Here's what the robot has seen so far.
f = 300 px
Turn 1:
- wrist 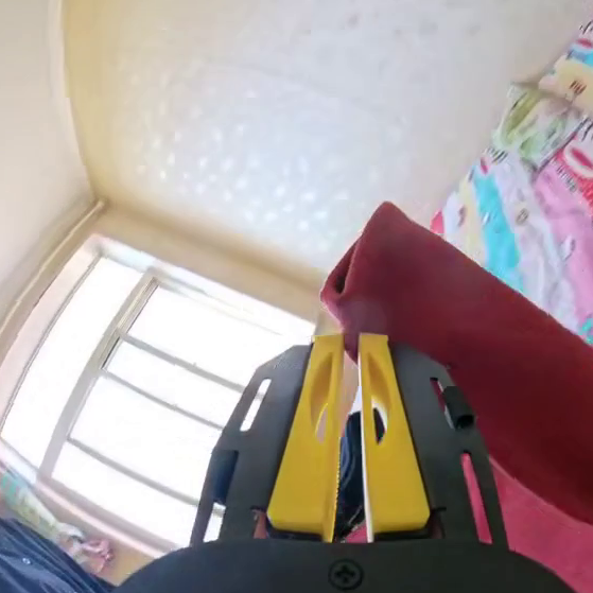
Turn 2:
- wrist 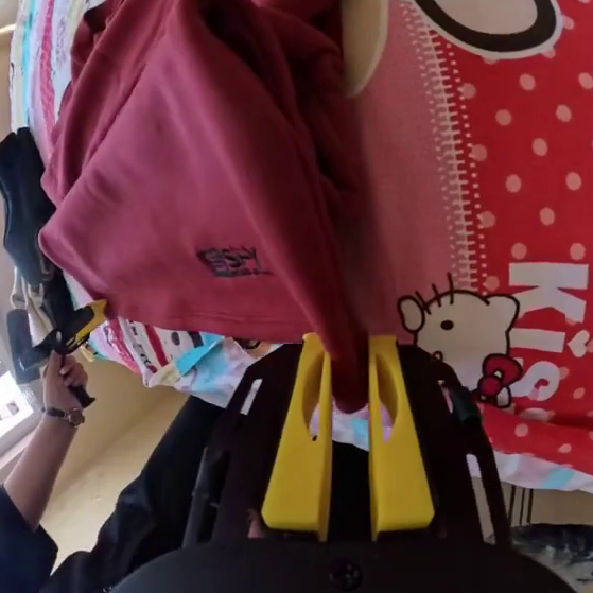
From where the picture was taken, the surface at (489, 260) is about 101 mm away.
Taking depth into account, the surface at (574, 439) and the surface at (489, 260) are 94 mm apart.
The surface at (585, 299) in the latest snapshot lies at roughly 78 mm from the camera.
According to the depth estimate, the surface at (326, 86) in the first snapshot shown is 918 mm from the camera.
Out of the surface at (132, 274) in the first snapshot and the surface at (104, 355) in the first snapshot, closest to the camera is the surface at (104, 355) in the first snapshot.
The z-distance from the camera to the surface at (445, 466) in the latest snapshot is 58 mm.
